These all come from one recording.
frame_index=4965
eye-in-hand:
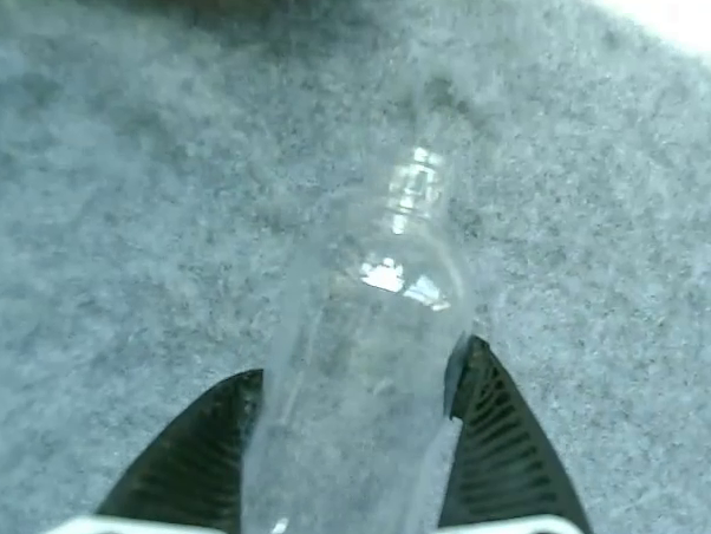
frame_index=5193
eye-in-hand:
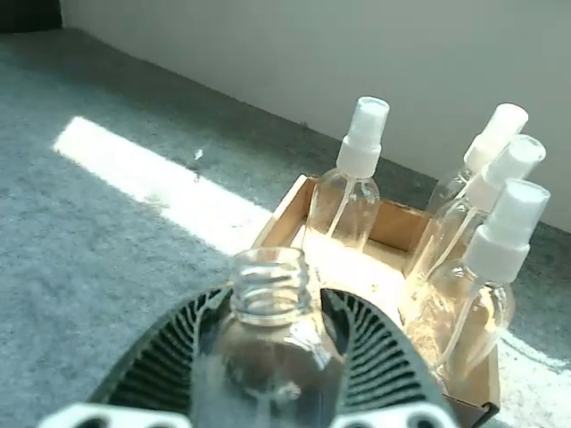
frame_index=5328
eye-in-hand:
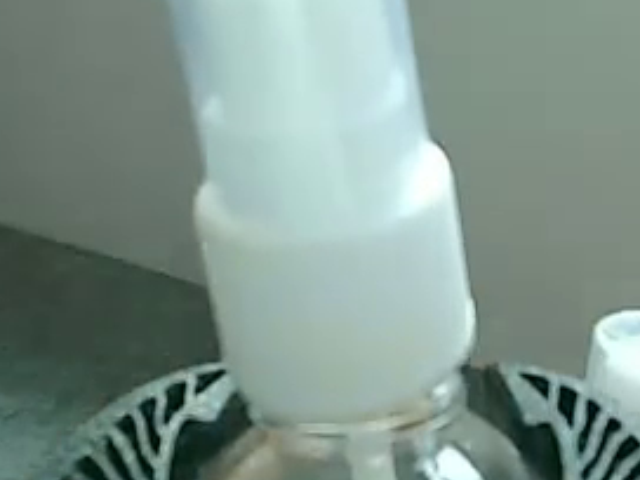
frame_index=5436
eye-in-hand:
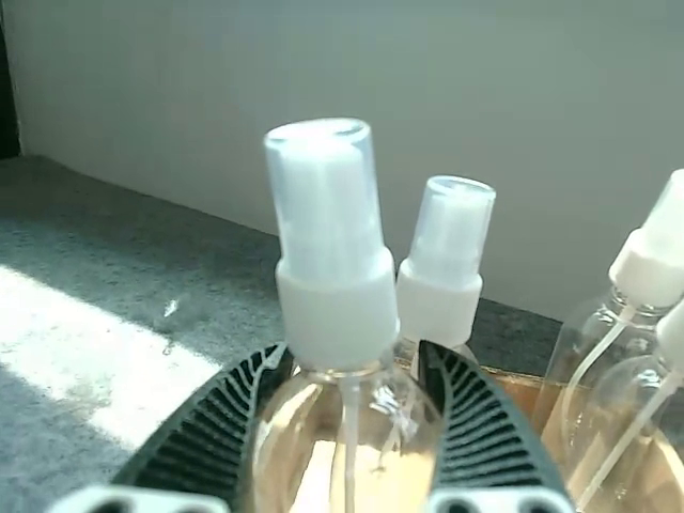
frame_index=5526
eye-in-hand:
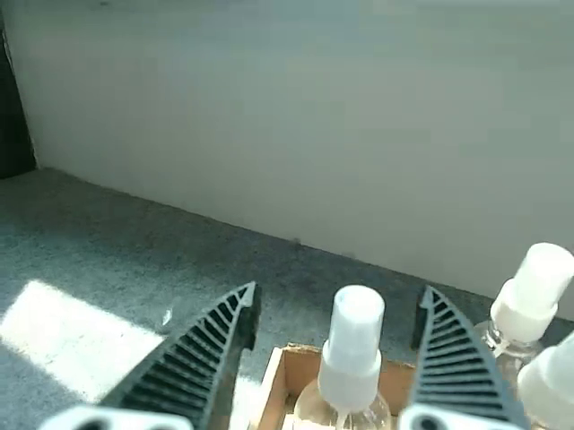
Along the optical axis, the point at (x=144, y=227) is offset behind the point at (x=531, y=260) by 32 centimetres.
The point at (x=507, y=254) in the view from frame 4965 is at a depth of 16 centimetres.
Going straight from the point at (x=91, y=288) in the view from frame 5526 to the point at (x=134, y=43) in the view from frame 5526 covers 26 centimetres.
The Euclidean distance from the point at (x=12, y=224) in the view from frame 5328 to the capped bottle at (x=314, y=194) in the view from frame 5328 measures 49 centimetres.
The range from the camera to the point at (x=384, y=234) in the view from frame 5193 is 35 centimetres.
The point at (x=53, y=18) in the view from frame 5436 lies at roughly 48 centimetres from the camera.
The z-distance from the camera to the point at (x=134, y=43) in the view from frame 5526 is 44 centimetres.
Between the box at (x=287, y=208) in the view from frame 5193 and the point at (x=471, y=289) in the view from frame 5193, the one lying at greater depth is the box at (x=287, y=208) in the view from frame 5193.
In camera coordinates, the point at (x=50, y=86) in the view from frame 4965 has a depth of 14 centimetres.
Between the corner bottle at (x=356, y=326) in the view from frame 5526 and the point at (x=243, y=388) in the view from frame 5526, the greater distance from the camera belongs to the point at (x=243, y=388) in the view from frame 5526.
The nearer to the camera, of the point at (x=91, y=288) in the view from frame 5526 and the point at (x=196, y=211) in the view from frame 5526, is the point at (x=91, y=288) in the view from frame 5526.
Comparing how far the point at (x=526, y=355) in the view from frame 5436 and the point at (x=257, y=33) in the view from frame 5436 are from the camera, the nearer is the point at (x=526, y=355) in the view from frame 5436.
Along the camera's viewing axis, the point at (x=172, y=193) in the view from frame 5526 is 51 centimetres out.
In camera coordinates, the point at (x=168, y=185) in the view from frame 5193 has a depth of 37 centimetres.
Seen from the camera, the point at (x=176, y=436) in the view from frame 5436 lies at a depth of 9 centimetres.
